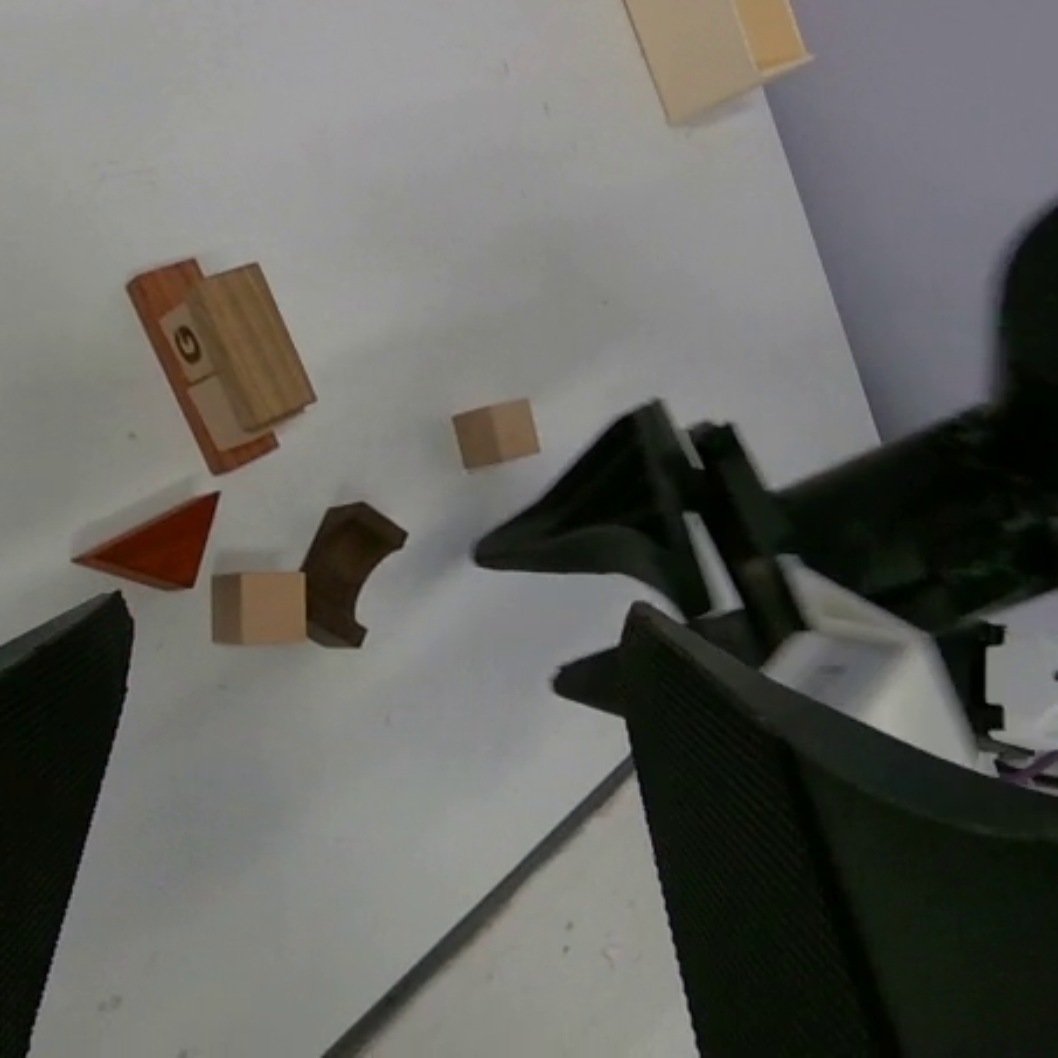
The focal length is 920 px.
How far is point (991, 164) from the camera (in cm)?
67.0
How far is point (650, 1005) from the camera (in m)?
0.523
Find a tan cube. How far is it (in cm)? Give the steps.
Location: (255, 603)
Endpoints: (213, 608), (304, 608)
Span in the image = 304 - 213 = 91 px
Actual span: about 3.8 cm
Depth = focal length * actual span / span in the image = 920 * 3.8 / 91 = 38.4 cm
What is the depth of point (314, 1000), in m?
0.400
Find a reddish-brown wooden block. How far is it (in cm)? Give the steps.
Location: (157, 554)
Endpoints: (145, 523), (177, 588)
Span in the image = sqrt((177 - 145)^2 + (588 - 523)^2) = 72 px
Actual span: about 2.8 cm
Depth = focal length * actual span / span in the image = 920 * 2.8 / 72 = 35.8 cm
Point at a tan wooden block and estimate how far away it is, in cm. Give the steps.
Location: (234, 311)
Endpoints: (217, 273), (281, 418)
Span in the image = sqrt((281 - 217)^2 + (418 - 273)^2) = 158 px
Actual span: about 6.0 cm
Depth = focal length * actual span / span in the image = 920 * 6.0 / 158 = 34.9 cm
